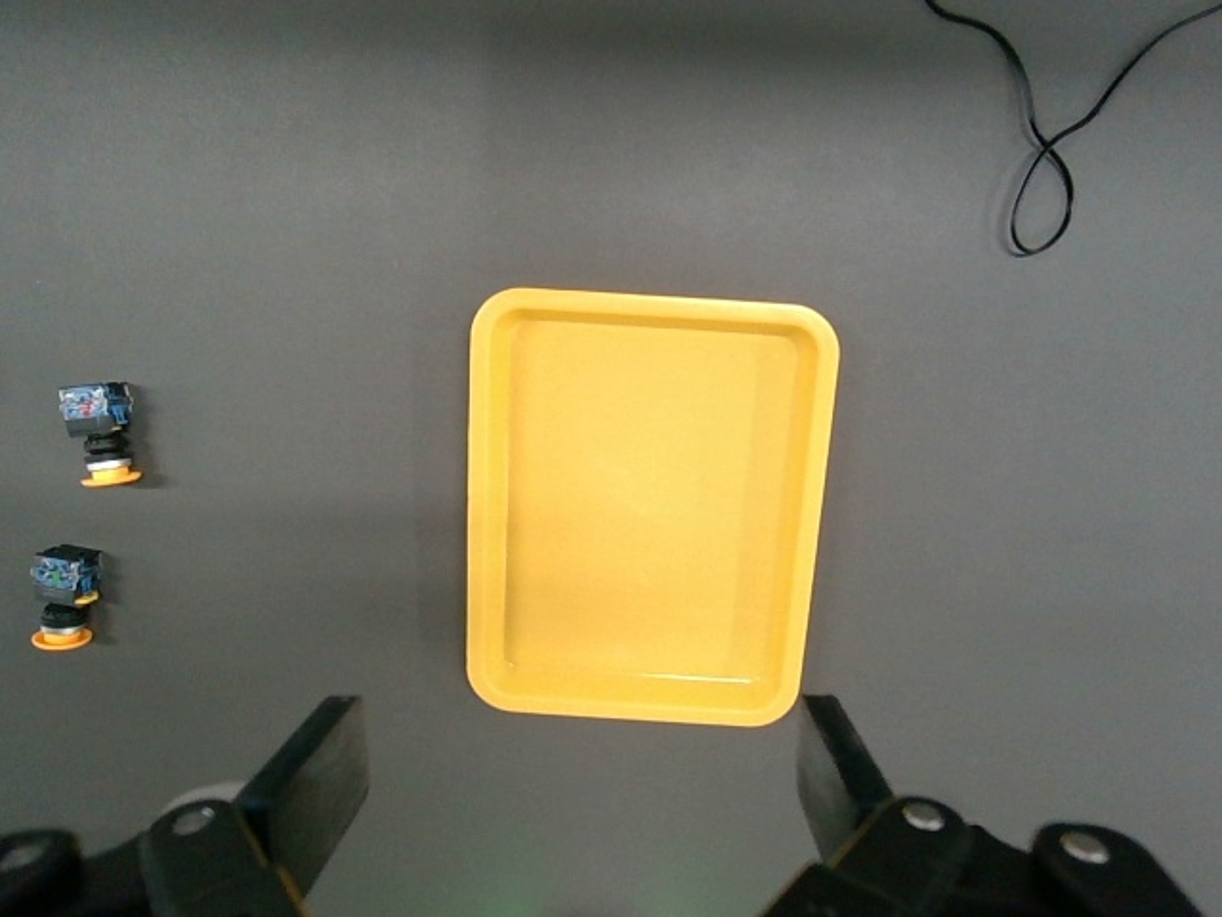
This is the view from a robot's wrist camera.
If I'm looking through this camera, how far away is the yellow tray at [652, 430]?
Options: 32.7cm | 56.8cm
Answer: 56.8cm
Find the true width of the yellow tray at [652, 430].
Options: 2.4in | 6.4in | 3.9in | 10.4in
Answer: 10.4in
